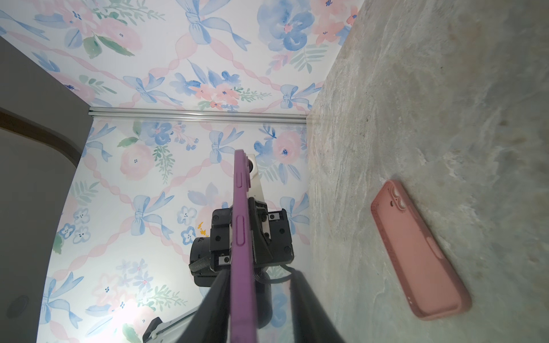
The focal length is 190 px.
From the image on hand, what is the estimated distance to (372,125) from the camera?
13.36 inches

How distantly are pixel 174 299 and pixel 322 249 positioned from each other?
535 mm

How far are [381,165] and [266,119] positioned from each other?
0.59 meters

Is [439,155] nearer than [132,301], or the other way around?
[439,155]

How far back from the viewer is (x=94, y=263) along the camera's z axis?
68.7 centimetres

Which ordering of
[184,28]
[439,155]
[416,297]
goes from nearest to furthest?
[439,155], [416,297], [184,28]

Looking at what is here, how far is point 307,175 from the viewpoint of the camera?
814 mm

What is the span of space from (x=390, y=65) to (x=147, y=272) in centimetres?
87.1

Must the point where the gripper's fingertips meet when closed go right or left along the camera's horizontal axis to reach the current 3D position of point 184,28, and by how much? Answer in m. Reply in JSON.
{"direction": "left", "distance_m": 0.192}

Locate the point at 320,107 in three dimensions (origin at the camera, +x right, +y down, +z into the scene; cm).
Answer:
(19.8, -19.9, 63.0)

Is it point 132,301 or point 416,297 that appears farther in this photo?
point 132,301

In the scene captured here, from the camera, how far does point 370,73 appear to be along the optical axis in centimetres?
35.2

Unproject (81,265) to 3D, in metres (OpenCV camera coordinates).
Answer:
(-0.635, 0.313, 0.683)

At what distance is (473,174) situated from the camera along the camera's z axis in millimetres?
178

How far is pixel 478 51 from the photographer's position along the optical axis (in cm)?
17.7

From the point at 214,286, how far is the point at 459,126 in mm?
260

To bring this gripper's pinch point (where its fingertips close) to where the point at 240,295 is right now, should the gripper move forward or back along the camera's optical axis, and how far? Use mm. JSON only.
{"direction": "back", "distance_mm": 25}

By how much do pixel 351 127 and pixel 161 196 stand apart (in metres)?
0.70

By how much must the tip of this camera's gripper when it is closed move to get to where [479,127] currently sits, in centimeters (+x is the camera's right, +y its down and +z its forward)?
(20.0, -8.8, 8.0)

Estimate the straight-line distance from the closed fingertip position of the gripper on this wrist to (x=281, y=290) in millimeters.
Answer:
710

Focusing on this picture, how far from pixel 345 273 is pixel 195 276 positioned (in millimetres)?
314

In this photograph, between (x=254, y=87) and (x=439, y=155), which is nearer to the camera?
(x=439, y=155)

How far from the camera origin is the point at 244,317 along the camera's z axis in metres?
0.06

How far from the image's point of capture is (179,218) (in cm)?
74.5

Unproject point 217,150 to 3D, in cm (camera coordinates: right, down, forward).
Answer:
(-18.2, -8.5, 82.6)

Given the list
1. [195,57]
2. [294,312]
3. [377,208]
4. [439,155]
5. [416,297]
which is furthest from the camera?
[195,57]

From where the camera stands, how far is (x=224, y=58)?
577 millimetres
